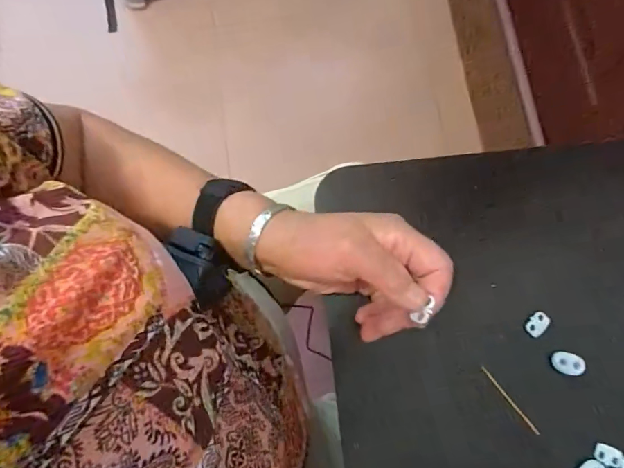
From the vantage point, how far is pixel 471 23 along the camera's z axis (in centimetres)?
120.4

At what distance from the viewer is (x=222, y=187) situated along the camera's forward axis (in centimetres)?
29.8

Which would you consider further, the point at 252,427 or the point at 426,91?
the point at 426,91

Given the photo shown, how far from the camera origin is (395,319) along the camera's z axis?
0.861 feet

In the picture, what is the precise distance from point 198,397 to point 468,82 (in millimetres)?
1273

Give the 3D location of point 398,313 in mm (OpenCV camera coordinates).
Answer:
(57, 52, 262)

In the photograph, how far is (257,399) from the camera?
1.003 feet

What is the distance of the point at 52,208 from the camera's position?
0.22 metres

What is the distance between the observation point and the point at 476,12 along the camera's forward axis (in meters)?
1.20

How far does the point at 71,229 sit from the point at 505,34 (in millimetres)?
1317

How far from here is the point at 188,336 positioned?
234 mm

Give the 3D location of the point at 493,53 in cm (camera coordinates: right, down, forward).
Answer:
(54.1, -53.6, 118.4)

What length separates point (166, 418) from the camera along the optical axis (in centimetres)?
20.4

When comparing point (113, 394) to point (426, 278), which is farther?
point (426, 278)

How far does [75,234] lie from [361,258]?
151 mm

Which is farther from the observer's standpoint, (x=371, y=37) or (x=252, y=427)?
(x=371, y=37)

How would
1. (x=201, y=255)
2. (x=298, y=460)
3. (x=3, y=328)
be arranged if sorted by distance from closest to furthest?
(x=3, y=328) → (x=201, y=255) → (x=298, y=460)

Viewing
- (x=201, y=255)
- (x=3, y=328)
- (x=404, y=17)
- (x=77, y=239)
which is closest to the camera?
(x=3, y=328)

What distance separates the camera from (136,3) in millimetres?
1253

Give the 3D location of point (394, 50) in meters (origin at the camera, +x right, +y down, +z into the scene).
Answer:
(0.269, -0.592, 1.303)

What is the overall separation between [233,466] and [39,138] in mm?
234

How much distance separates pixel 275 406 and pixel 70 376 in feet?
0.61
